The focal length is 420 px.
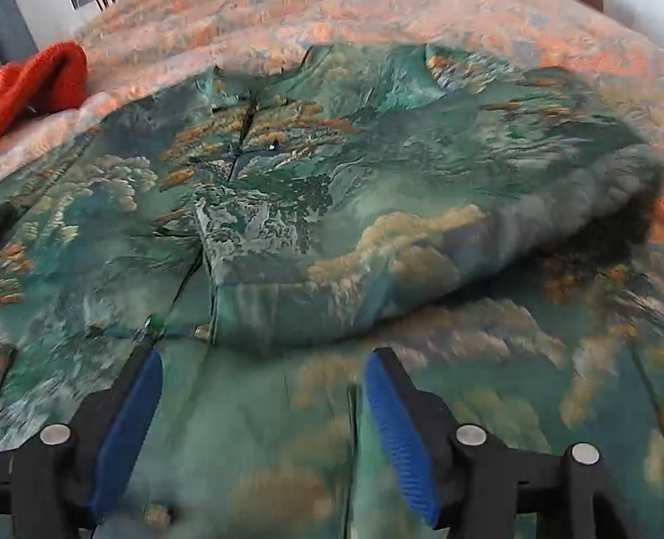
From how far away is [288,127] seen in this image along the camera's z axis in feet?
1.12

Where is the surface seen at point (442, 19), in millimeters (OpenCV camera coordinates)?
(177, -359, 517)

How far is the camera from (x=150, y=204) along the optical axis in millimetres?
288

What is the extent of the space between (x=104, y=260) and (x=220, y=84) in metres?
0.26

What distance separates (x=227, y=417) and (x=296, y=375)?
1.29 inches

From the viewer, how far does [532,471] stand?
0.235 ft

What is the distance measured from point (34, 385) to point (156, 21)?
3.828 ft

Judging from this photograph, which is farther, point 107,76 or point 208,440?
point 107,76

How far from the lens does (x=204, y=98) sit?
0.39 meters

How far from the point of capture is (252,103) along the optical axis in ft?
1.25

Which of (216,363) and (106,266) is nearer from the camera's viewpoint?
(216,363)

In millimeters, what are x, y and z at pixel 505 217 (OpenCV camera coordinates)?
(76, -21, 170)

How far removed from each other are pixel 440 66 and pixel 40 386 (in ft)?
1.30

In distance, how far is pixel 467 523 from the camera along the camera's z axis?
0.190 ft

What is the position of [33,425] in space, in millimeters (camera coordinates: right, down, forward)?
(-143, 81, 156)

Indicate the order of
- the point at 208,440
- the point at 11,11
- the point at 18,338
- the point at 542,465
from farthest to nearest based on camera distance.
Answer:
the point at 11,11 → the point at 18,338 → the point at 208,440 → the point at 542,465

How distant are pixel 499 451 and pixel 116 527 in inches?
5.45

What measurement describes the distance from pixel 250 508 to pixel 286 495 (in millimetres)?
14

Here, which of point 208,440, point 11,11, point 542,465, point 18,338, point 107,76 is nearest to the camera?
point 542,465

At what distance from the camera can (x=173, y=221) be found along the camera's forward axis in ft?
0.87

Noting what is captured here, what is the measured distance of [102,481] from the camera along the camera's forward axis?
2.43 inches

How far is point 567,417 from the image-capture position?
13.2 cm

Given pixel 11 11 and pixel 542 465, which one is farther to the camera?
pixel 11 11
